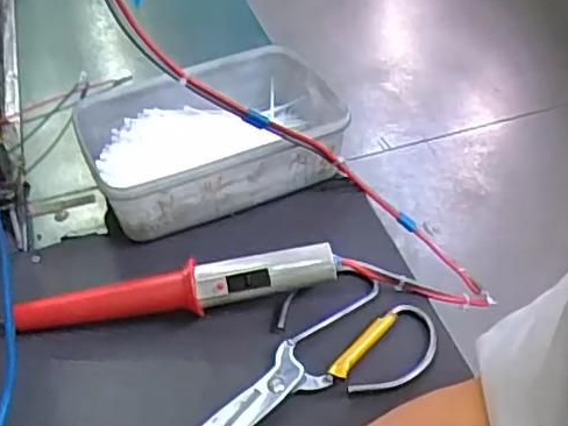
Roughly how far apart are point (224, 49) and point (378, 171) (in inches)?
26.13

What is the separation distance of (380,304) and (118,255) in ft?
0.744

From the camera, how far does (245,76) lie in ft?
2.257

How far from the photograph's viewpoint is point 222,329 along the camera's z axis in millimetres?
518

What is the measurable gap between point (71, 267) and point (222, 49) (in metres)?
0.880

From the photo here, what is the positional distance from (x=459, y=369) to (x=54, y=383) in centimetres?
28.7

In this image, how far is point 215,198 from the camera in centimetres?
57.9

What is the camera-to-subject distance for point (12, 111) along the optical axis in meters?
0.742

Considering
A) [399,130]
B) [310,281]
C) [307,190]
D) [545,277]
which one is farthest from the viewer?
[399,130]

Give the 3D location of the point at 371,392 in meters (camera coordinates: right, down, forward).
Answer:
(0.060, 0.124, 0.470)

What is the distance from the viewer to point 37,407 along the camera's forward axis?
464 mm

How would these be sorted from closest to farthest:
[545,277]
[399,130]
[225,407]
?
[225,407], [545,277], [399,130]

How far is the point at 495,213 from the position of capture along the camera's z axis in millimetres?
1766

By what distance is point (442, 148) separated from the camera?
6.614 ft

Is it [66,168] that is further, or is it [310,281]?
[66,168]

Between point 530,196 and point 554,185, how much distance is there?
0.270ft

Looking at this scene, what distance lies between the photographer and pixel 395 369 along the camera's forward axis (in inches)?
19.08

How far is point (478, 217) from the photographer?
174.9 centimetres

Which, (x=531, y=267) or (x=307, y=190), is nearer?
(x=307, y=190)

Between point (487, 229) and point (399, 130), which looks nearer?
point (487, 229)

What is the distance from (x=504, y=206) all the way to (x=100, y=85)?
1.290 m

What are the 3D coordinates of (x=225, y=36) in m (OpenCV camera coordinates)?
(-0.116, -0.347, 1.334)

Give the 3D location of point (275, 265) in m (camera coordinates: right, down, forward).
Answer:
(-0.007, 0.040, 0.512)
